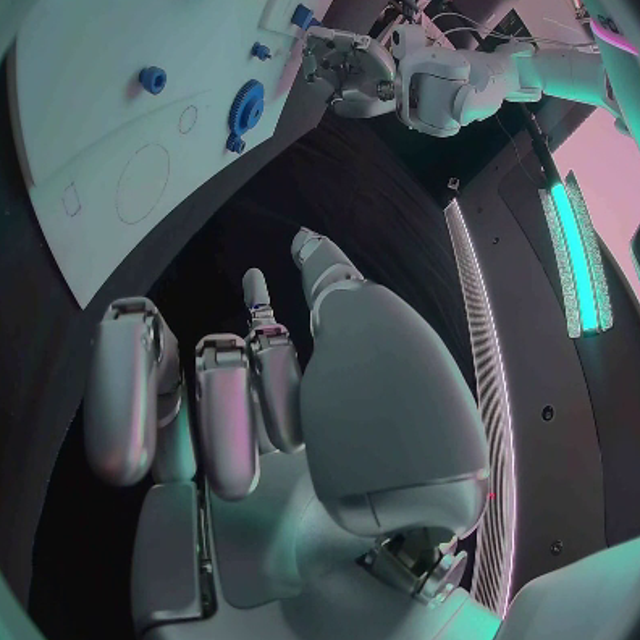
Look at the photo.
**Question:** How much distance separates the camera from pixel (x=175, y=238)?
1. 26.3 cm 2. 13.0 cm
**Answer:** 1.

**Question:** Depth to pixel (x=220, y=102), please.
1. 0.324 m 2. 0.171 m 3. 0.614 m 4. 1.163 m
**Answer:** 2.

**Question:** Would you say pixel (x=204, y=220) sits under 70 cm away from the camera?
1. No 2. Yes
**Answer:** 2.

